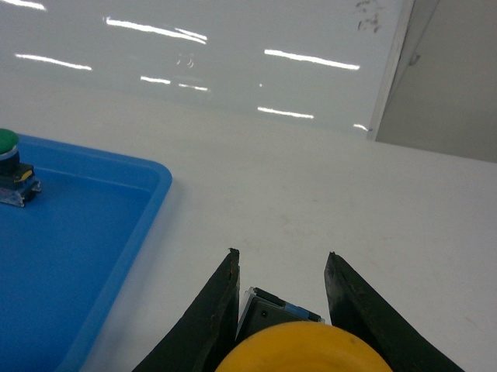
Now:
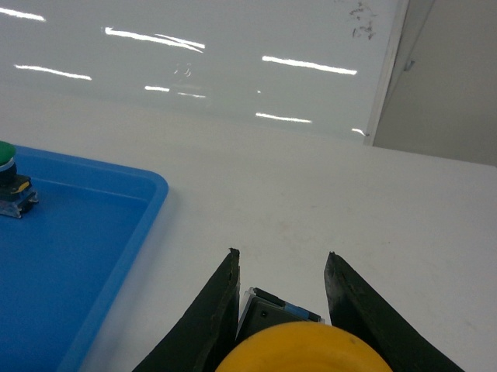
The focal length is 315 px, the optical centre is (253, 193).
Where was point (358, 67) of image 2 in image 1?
[362, 61]
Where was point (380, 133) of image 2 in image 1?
[383, 129]
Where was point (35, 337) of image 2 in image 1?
[38, 325]
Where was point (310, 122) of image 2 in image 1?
[312, 116]
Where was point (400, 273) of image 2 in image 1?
[401, 268]
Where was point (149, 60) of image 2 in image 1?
[151, 51]
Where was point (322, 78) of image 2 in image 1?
[325, 72]
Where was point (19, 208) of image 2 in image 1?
[22, 197]
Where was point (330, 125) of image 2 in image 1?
[332, 119]
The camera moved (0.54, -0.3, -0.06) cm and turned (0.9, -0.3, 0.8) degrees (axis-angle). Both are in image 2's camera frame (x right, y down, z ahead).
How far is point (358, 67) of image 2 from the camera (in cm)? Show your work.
In image 1: (362, 61)
Lens distortion: small
With the camera's turn undone = (362, 61) rotated by (-0.9, 0.3, -0.8) degrees = (361, 65)
Parallax in x = 361 - 358 = 3 px, too small to triangulate
Estimated depth ≈ 57.1 cm
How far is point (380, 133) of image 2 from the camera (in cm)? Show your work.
In image 1: (383, 129)
Lens distortion: small
With the camera's turn undone = (383, 129) rotated by (-0.9, 0.3, -0.8) degrees = (384, 132)
Parallax in x = 384 - 380 = 4 px, too small to triangulate
Estimated depth ≈ 62.8 cm
